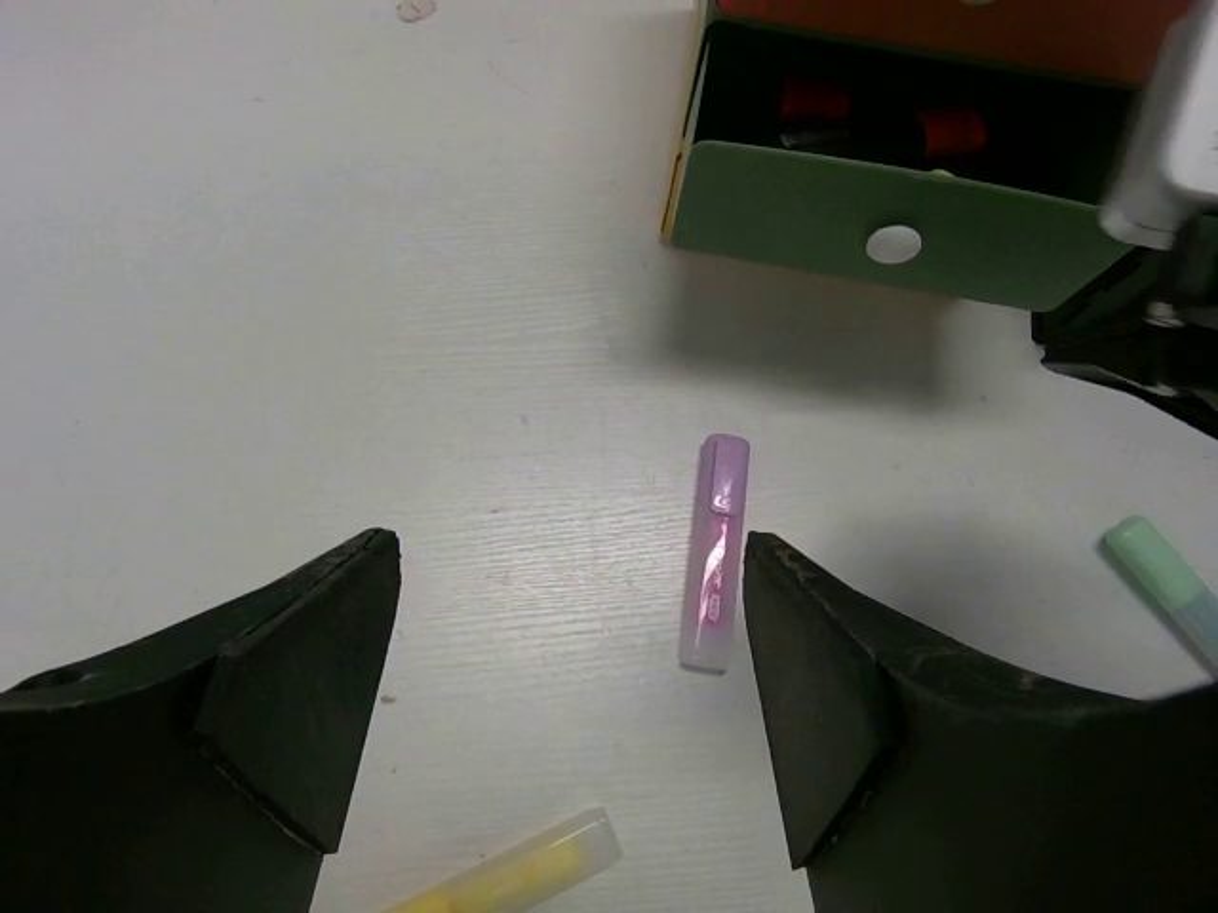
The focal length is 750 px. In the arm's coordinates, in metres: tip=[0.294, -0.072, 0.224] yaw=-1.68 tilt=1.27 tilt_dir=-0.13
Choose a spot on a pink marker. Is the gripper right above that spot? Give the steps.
Pink marker: at (714, 552)
Spot straight below the gripper: (542, 673)
Error right in the image ≈ 0.081 m
Error up in the image ≈ 0.056 m
Image right, in the arm's axes = (cos(yaw), sin(yaw)) = (cos(-1.68), sin(-1.68)) = (-0.109, -0.994)
Image up, in the arm's axes = (-sin(yaw), cos(yaw)) = (0.994, -0.109)
Move = error right × image right + error up × image up = 0.081 × (-0.109, -0.994) + 0.056 × (0.994, -0.109) = (0.047, -0.087) m
New position = tip + move = (0.294, -0.072) + (0.047, -0.087) = (0.341, -0.159) m
Distance to move = √(0.047² + (-0.087)²) = 0.099 m
Lined up (within 0.02 m)? 0.099 ≥ 0.02, so no
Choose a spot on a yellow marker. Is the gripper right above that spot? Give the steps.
Yellow marker: at (505, 877)
Spot straight below the gripper: (542, 673)
Error right in the image ≈ -0.013 m
Error up in the image ≈ -0.085 m
Image right, in the arm's axes = (cos(yaw), sin(yaw)) = (cos(-1.68), sin(-1.68)) = (-0.109, -0.994)
Image up, in the arm's axes = (-sin(yaw), cos(yaw)) = (0.994, -0.109)
Move = error right × image right + error up × image up = -0.013 × (-0.109, -0.994) + (-0.085) × (0.994, -0.109) = (-0.083, 0.022) m
New position = tip + move = (0.294, -0.072) + (-0.083, 0.022) = (0.211, -0.050) m
Distance to move = √((-0.083)² + 0.022²) = 0.086 m
Lined up (within 0.02 m)? 0.086 ≥ 0.02, so no
